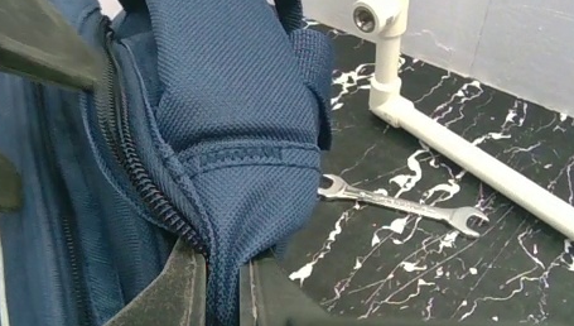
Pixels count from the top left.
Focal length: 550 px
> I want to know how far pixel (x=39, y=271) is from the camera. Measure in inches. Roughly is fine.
Looks like 6 in.
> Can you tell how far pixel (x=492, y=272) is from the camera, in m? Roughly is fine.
0.51 m, roughly.
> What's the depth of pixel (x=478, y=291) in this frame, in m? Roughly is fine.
Maybe 0.50 m.
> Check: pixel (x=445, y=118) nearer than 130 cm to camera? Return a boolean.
true
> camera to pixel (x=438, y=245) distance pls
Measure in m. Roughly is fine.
0.53 m or so.
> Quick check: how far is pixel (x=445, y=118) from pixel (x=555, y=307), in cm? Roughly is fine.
Just about 25 cm.
